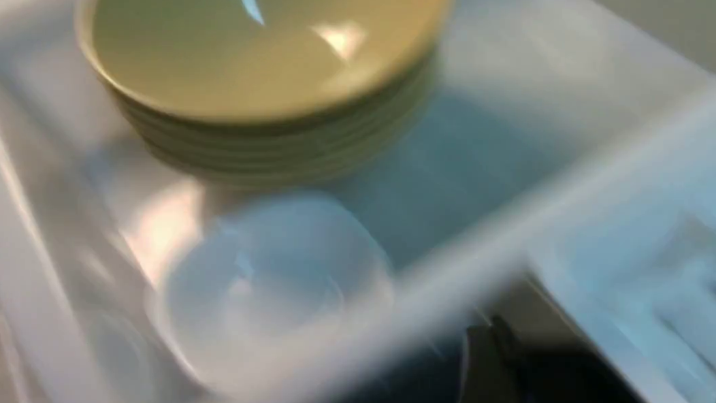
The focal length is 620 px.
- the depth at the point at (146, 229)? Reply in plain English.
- It's roughly 41 centimetres from the lens.
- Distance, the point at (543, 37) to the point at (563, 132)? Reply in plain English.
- Straight line: 11 centimetres.
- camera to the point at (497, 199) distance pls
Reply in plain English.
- It's about 40 centimetres away.
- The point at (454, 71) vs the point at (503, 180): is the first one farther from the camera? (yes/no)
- yes
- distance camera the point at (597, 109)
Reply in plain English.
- I'd say 45 centimetres.
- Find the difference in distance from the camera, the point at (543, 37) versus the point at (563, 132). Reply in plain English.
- Approximately 7 centimetres.
